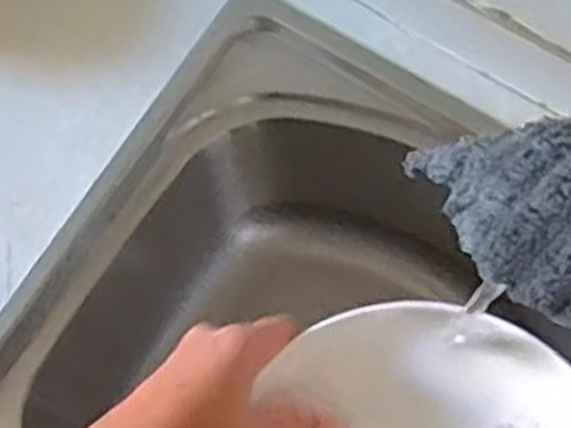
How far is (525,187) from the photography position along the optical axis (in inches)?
10.99

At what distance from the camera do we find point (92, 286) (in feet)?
2.03

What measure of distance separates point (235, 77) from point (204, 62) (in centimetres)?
2.5

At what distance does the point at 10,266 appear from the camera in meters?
0.60

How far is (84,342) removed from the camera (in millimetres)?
650

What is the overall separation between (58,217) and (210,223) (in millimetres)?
148

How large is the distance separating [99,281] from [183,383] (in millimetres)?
242

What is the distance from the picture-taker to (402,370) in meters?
0.47

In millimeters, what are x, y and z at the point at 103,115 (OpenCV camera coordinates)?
(-129, -68, 648)

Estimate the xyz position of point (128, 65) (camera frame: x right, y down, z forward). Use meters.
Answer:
(-0.115, -0.107, 0.670)

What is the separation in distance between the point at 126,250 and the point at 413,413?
0.864 feet

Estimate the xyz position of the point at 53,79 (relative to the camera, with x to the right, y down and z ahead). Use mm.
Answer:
(-170, -97, 670)

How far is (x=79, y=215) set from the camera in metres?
0.62

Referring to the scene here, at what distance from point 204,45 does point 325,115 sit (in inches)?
3.90

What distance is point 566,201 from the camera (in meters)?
0.27

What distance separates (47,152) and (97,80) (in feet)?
0.23

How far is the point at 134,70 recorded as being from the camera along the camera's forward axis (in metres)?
0.67

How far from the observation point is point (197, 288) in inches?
30.38
